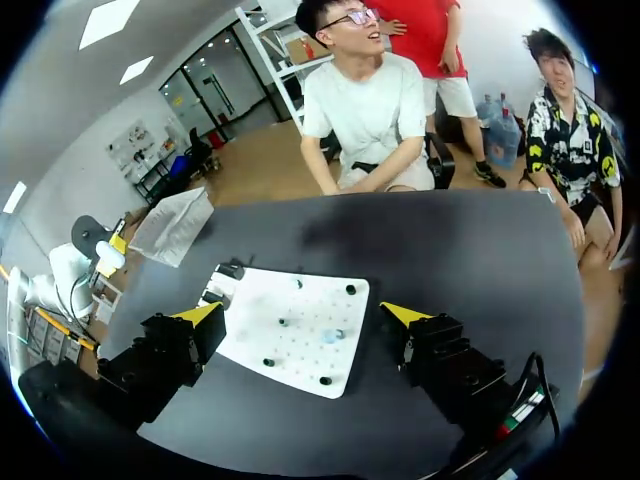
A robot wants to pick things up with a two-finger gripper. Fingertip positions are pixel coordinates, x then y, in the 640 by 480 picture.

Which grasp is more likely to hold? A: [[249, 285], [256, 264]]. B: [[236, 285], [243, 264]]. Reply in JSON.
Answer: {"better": "B", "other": "misses"}

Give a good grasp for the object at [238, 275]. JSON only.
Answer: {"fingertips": [[228, 283], [236, 264]]}

